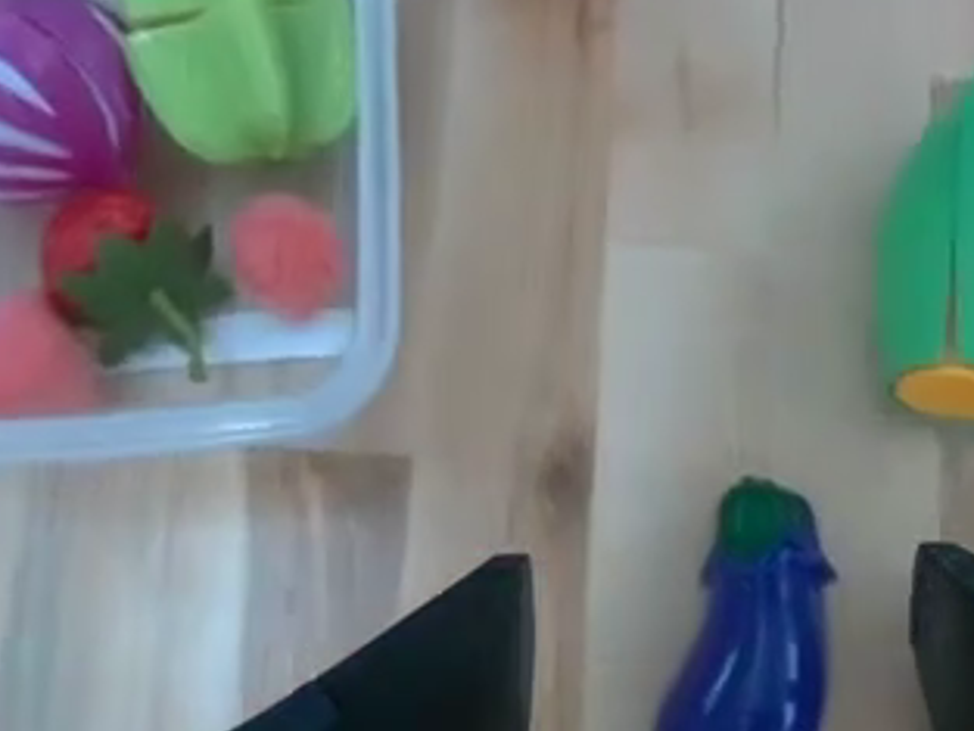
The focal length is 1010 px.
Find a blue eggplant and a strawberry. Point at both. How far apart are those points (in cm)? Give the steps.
Blue eggplant: pixel (745, 701), depth ≈ 20.9 cm
Strawberry: pixel (101, 216), depth ≈ 21.6 cm
Gap across the image ≈ 17.2 cm
Depth gap = 21.6 − 20.9 = 0.7 cm
Straight-line distance = √(gap across the image² + depth gap²) = √(17.2² + 0.7²) = 17.2 cm
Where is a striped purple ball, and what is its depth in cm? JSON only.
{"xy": [10, 94], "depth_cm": 20.5}
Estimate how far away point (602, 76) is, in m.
0.271
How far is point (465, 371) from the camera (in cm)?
25.0
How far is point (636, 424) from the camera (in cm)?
25.1
